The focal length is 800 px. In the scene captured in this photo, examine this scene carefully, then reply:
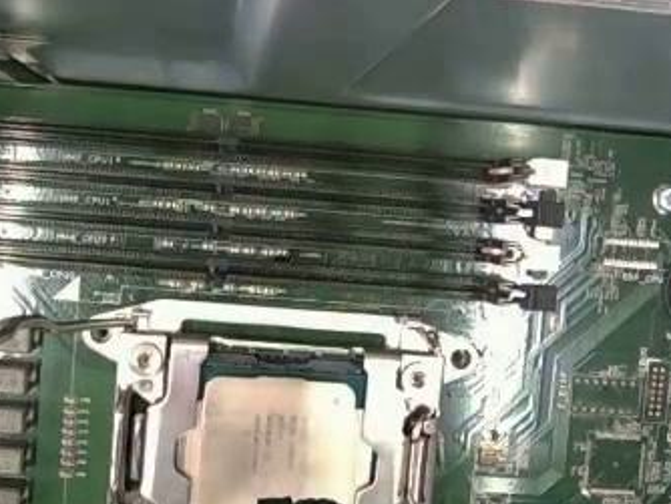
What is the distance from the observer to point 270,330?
205 mm

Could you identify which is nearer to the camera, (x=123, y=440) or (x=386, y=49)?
(x=386, y=49)

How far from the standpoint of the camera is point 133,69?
182 millimetres

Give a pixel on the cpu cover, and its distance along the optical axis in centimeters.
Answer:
(135, 442), 19.9 centimeters

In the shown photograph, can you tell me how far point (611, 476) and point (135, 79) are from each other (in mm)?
163

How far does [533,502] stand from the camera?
0.221 metres

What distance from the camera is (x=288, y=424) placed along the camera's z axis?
0.660 ft

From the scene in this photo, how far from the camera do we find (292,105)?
7.88 inches

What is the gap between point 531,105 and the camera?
0.186 meters

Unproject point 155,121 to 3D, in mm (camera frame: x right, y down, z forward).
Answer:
(-46, -33, 198)

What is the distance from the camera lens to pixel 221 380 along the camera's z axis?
0.650 feet

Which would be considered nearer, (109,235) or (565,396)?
(109,235)

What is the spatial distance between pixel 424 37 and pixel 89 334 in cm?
11.7

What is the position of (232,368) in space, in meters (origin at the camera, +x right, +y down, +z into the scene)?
(-0.026, 0.029, 0.200)

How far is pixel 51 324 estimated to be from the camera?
197mm

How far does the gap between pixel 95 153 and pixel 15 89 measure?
2.6 centimetres

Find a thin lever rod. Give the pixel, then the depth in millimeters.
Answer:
(61, 322), 198 millimeters

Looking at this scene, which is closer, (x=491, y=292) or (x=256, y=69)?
(x=256, y=69)

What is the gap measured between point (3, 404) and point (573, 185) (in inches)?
6.20
